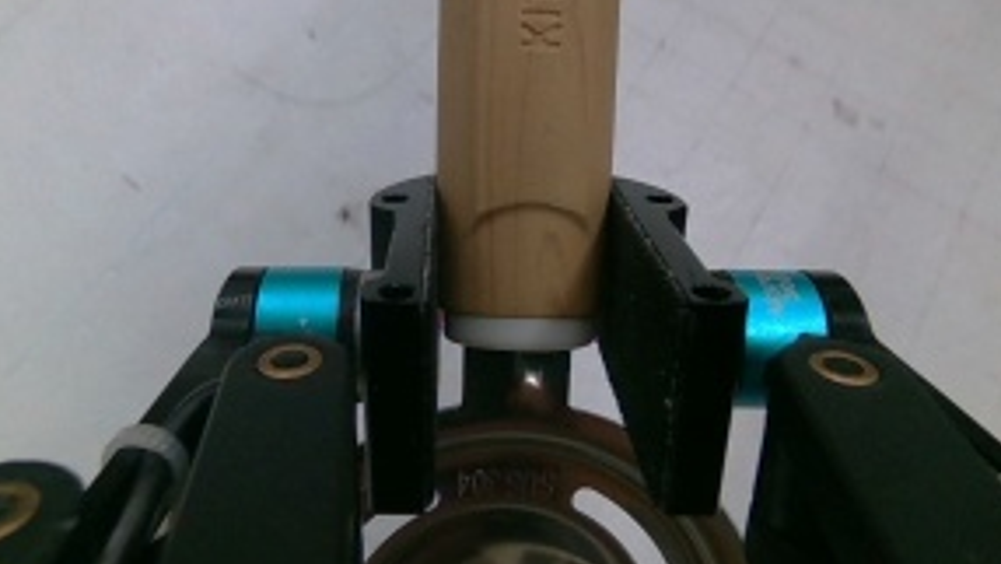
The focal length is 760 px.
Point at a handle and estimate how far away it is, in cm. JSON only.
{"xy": [523, 47], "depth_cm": 9.4}
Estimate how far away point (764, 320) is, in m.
0.08
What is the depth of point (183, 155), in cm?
20.1
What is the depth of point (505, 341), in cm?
9.8
